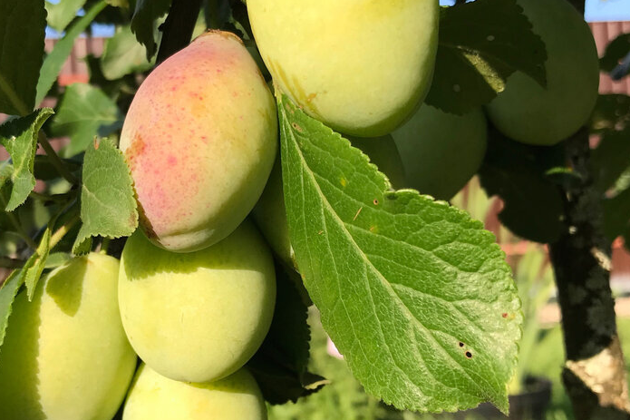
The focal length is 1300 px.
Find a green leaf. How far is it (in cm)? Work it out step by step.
Position in the image: (398, 276)
Edges: (278, 108), (502, 408)
Apparent span = √((502 − 278)² + (408 − 108)²) = 374 px
Actual span ≈ 6.7 cm
Depth = focal length × actual span ÷ apparent span = 1300 × 6.7 ÷ 374 = 23.3 cm
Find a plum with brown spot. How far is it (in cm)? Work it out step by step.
Position in the image: (200, 142)
Edges: (179, 249), (222, 32)
Apparent span = √((222 − 179)² + (249 − 32)²) = 221 px
Actual span ≈ 4.2 cm
Depth = focal length × actual span ÷ apparent span = 1300 × 4.2 ÷ 221 = 24.7 cm
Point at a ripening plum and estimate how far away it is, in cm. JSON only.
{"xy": [343, 5], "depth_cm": 23.3}
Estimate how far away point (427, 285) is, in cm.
23.1
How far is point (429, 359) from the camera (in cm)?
23.1
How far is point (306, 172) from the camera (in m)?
0.246
